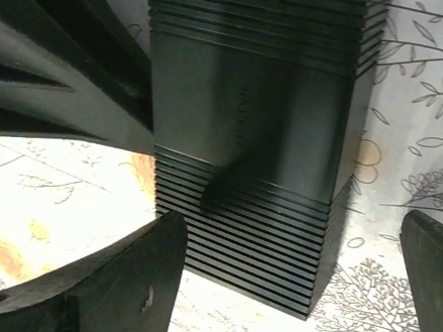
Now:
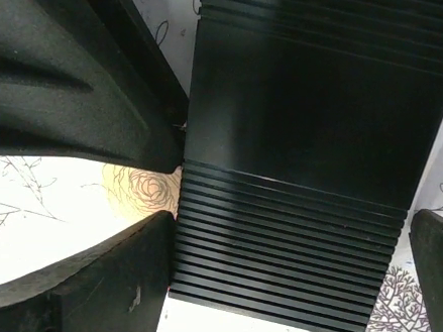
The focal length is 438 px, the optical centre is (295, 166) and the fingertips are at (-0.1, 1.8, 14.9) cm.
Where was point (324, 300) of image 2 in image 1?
[273, 277]
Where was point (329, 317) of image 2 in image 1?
[281, 295]
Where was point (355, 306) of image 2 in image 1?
[299, 287]
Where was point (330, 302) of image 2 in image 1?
[278, 280]
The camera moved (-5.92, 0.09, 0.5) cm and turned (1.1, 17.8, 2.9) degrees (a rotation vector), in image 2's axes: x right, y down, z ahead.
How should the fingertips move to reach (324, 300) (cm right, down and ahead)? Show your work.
Match in image 1: (273, 277)
Lens distortion: small
With the camera's turn undone = (273, 277) rotated by (-1.1, -17.8, -2.9) degrees = (136, 298)
Disparity in x = 136 − 324 = -188 px
Pixels from centre = 136 − 295 = -159 px
Depth = (focal length × move right − pixels from centre × move ahead) / disparity = (438 × (-5.92) − (-159) × 0.5) / (-188) = (-2592.96 − (-79.5)) / (-188) = -2513.46 / (-188) = 13.4 cm
Right of the camera = (x − centre x) × depth / focal length = (324 − 295) × 13.4 / 438 = 0.9 cm
Down from the camera = (y − centre y) × depth / focal length = (300 − 166) × 13.4 / 438 = 4.1 cm
Offset = (right, down, depth) − fingertips = (0.9, 4.1, 13.4) − (-0.1, 1.8, 14.9) = (1.0, 2.3, -1.5) cm
Between the fingers? maybe
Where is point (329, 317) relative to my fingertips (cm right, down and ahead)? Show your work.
Match in image 1: (281, 295)
Lens distortion: small
With the camera's turn undone = (281, 295) rotated by (-1.1, -17.8, -2.9) degrees = (146, 316)
Disparity in x = 146 − 329 = -183 px
Pixels from centre = 146 − 295 = -149 px
Depth = (focal length × move right − pixels from centre × move ahead) / disparity = (438 × (-5.92) − (-149) × 0.5) / (-183) = (-2592.96 − (-74.5)) / (-183) = -2518.46 / (-183) = 13.8 cm
Right of the camera = (x − centre x) × depth / focal length = (329 − 295) × 13.8 / 438 = 1.1 cm
Down from the camera = (y − centre y) × depth / focal length = (317 − 166) × 13.8 / 438 = 4.8 cm
Offset = (right, down, depth) − fingertips = (1.1, 4.8, 13.8) − (-0.1, 1.8, 14.9) = (1.2, 3.0, -1.1) cm
Between the fingers? maybe
